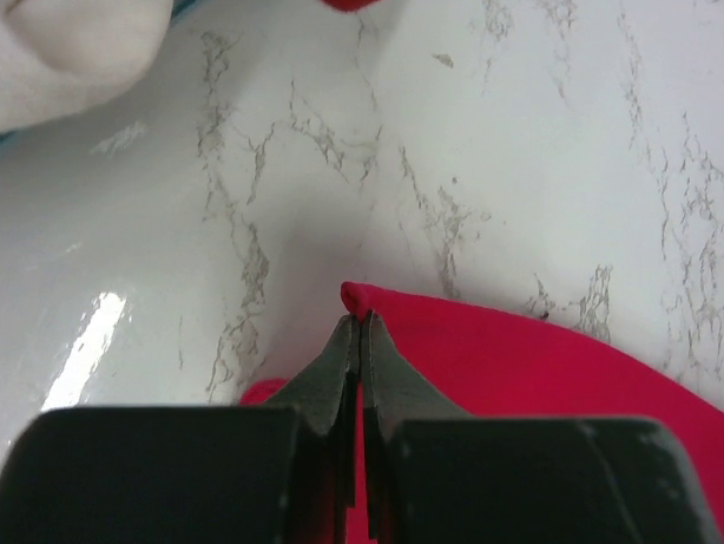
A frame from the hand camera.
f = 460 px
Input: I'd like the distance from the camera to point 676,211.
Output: 11.4 inches from the camera.
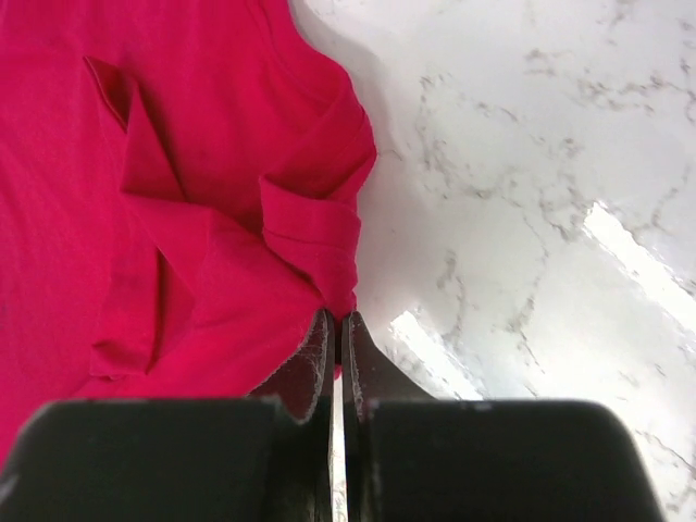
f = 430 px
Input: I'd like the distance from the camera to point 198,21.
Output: 8.0 inches from the camera.
